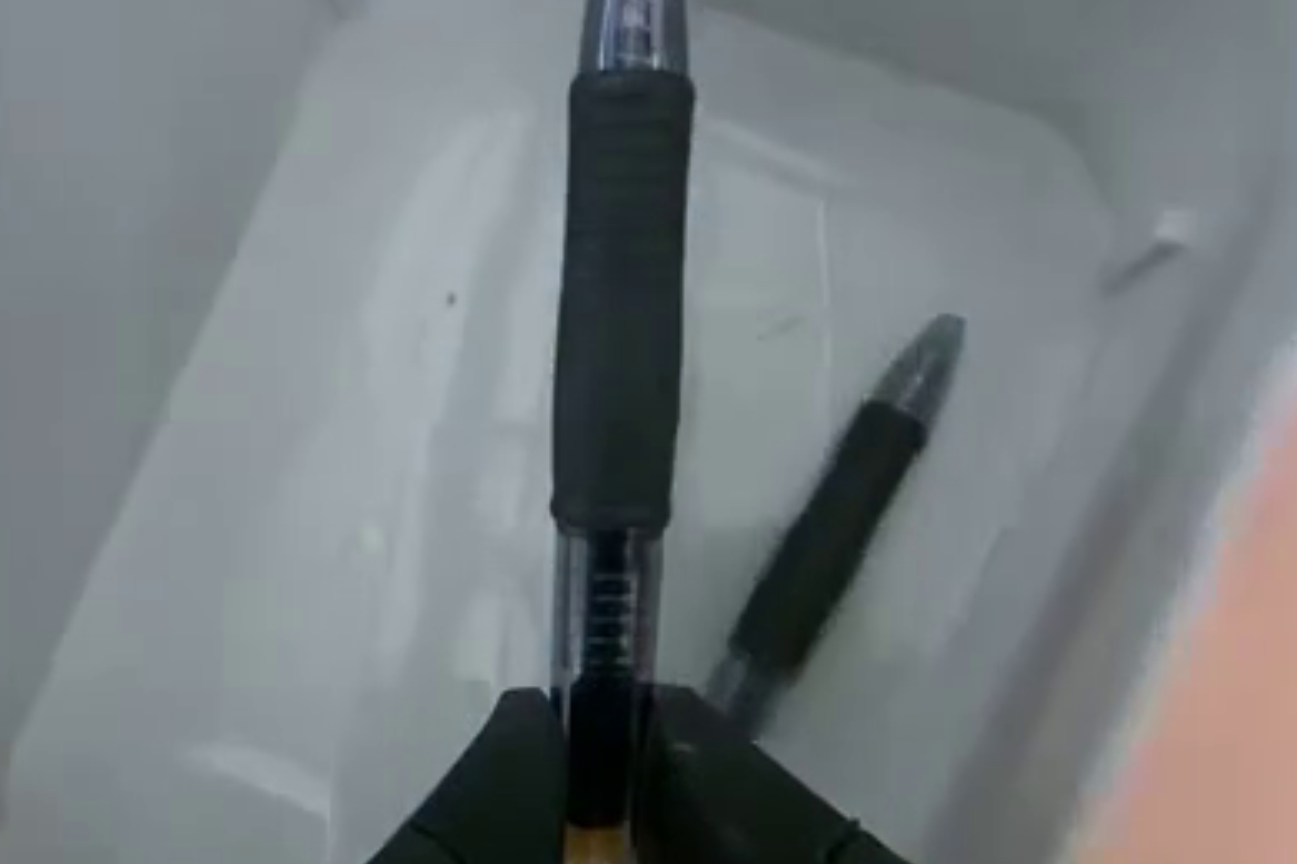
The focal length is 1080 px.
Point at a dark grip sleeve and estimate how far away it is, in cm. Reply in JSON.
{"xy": [628, 185], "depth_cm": 8.9}
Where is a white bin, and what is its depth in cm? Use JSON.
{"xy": [28, 625], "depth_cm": 16.6}
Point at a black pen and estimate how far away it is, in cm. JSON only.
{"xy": [811, 568], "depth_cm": 15.1}
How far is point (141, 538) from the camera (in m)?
0.172
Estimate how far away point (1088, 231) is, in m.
0.153
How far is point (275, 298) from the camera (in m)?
0.171
